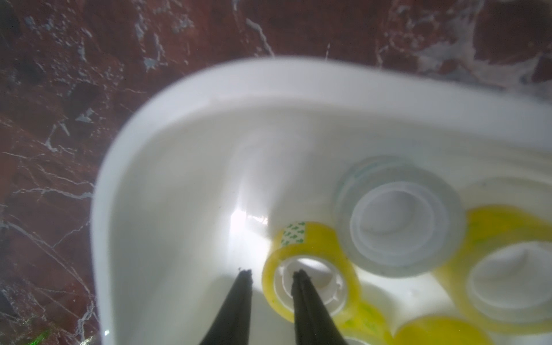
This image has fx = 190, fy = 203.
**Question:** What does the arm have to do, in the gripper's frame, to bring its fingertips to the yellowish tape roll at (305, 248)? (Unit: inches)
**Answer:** right 0.6 inches, then up 0.7 inches, then forward 0.1 inches

